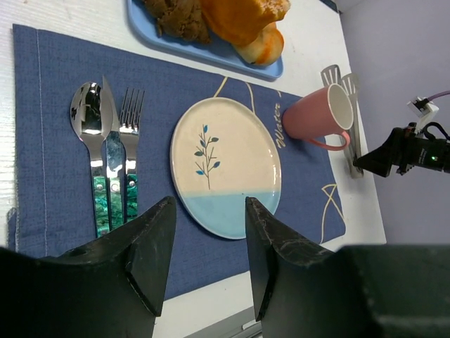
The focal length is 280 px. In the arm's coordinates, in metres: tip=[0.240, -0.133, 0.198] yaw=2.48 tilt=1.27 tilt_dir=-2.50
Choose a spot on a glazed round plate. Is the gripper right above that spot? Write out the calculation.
Glazed round plate: pixel (223, 154)
Spot straight below the gripper: (102, 225)
Offset right in the picture ≈ 0.157 m
Offset up in the picture ≈ 0.114 m
Picture right, in the arm's axes = (cos(yaw), sin(yaw)) = (cos(2.48), sin(2.48)) = (-0.789, 0.614)
Picture up, in the arm's axes = (-sin(yaw), cos(yaw)) = (-0.614, -0.789)
Move = offset right × picture right + offset up × picture up = 0.157 × (-0.789, 0.614) + 0.114 × (-0.614, -0.789) = (-0.194, 0.006) m
Goal = tip + move = (0.240, -0.133) + (-0.194, 0.006) = (0.046, -0.127) m
Length of the move = √((-0.194)² + 0.006²) = 0.194 m
Lined up (within 0.02 m)? 0.194 ≥ 0.02, so no
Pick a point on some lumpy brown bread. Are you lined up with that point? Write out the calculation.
Lumpy brown bread: pixel (178, 17)
Spot straight below the gripper: (102, 225)
Offset right in the picture ≈ 0.050 m
Offset up in the picture ≈ 0.267 m
Picture right, in the arm's axes = (cos(yaw), sin(yaw)) = (cos(2.48), sin(2.48)) = (-0.789, 0.614)
Picture up, in the arm's axes = (-sin(yaw), cos(yaw)) = (-0.614, -0.789)
Move = offset right × picture right + offset up × picture up = 0.050 × (-0.789, 0.614) + 0.267 × (-0.614, -0.789) = (-0.203, -0.180) m
Goal = tip + move = (0.240, -0.133) + (-0.203, -0.180) = (0.037, -0.313) m
Length of the move = √((-0.203)² + (-0.180)²) = 0.271 m
Lined up (within 0.02 m)? 0.271 ≥ 0.02, so no
